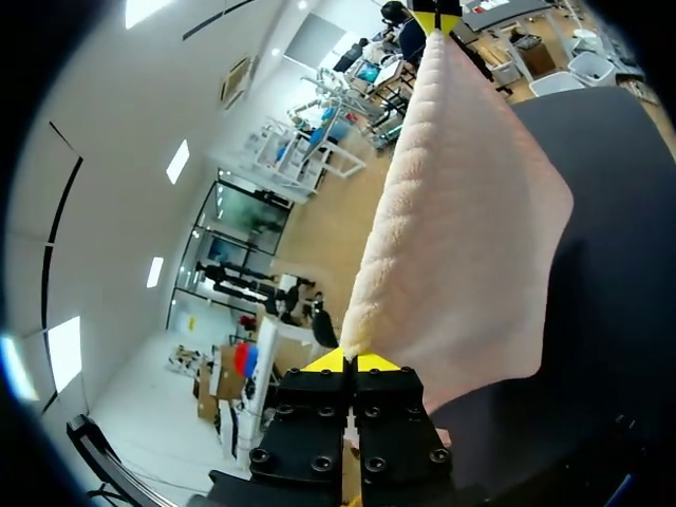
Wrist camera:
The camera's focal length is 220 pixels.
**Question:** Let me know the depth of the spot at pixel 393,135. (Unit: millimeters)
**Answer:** 2213mm

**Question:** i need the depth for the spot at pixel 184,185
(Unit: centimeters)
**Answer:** 278.5cm

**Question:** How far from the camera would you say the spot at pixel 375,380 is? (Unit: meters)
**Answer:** 0.077m

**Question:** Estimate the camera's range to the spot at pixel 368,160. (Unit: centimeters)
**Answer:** 275.5cm

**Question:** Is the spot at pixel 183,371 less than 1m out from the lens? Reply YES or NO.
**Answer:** NO

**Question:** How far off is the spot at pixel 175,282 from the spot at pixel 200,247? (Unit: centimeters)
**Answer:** 92.6cm

